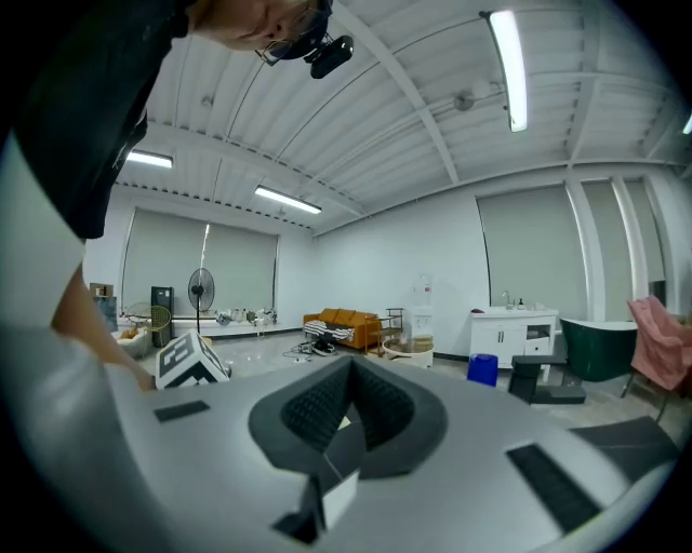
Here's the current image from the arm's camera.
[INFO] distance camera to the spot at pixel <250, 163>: 1.75 m
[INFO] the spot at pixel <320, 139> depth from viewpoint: 1.67 m
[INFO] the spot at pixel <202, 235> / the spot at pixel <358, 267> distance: 3.61 m
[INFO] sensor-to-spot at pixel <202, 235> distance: 2.86 m
